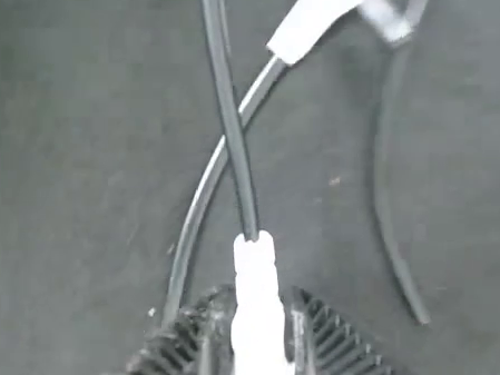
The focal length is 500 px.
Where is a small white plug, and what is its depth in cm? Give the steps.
Pixel: (256, 358)
Endpoints: (230, 345), (285, 347)
Size in the image = sqrt((285 - 230)**2 + (347 - 345)**2) = 55 px
Physical size ~ 1.3 cm
Depth = focal length * physical size / size in the image = 500 * 1.3 / 55 = 11.8 cm
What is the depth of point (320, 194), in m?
0.166
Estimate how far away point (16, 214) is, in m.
0.153
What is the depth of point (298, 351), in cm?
11.9
